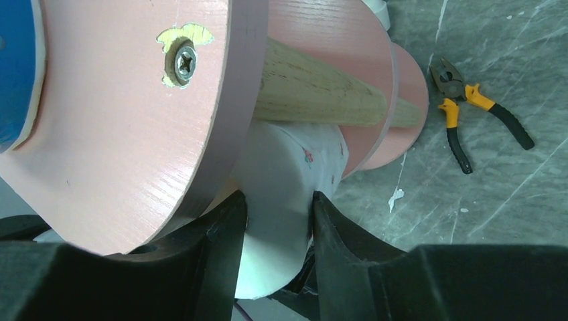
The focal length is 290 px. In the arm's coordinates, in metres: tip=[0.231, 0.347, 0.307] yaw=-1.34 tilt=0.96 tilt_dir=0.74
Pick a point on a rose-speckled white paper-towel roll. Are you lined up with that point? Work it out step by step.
Rose-speckled white paper-towel roll: pixel (291, 164)
Where the gripper would land if lowered straight down: (278, 195)
Offset right in the picture ≈ 0.016 m
Offset up in the picture ≈ 0.018 m
Picture right, in the arm's axes = (cos(yaw), sin(yaw)) = (cos(-1.34), sin(-1.34)) = (0.229, -0.973)
Picture up, in the arm's axes = (-sin(yaw), cos(yaw)) = (0.973, 0.229)
Move = offset right · picture right + offset up · picture up = 0.016 · (0.229, -0.973) + 0.018 · (0.973, 0.229) = (0.021, -0.011) m
New position = tip + move = (0.231, 0.347) + (0.021, -0.011) = (0.252, 0.336) m
Length of the move = √(0.021² + (-0.011)²) = 0.024 m
Lined up (within 0.02 m)? 0.024 ≥ 0.02, so no
